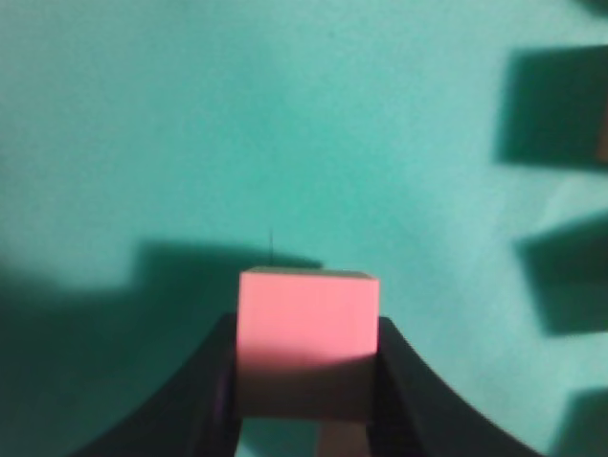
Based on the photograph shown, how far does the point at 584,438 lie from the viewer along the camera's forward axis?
0.147m

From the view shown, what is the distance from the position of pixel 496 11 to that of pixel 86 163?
0.426 feet

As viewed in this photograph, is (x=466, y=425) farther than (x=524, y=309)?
No

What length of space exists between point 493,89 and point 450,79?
0.039 feet

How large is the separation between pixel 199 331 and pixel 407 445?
0.297 feet

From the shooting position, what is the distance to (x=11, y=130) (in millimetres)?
155

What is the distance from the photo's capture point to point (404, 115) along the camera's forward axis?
13.4cm

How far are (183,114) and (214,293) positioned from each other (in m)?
0.058

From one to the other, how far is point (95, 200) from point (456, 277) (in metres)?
0.117

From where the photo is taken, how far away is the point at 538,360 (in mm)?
144

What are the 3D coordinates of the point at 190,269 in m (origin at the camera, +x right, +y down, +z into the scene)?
(-0.037, 0.013, 0.153)

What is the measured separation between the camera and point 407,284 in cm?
14.4

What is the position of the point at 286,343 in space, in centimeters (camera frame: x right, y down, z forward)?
(-0.4, 2.4, 10.0)

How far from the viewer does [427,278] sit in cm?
14.3

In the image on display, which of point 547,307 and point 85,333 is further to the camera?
point 85,333

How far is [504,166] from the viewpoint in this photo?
0.133 meters

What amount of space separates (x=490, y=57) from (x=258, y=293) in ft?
0.294

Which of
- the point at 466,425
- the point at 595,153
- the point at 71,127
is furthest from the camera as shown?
the point at 71,127

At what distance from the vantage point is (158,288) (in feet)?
0.513

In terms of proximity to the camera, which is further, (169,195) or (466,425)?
(169,195)

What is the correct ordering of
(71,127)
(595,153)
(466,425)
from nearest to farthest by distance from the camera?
(466,425) < (595,153) < (71,127)

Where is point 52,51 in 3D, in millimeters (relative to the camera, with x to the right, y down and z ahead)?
(-79, -56, 147)

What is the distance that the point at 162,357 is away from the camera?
16.2cm
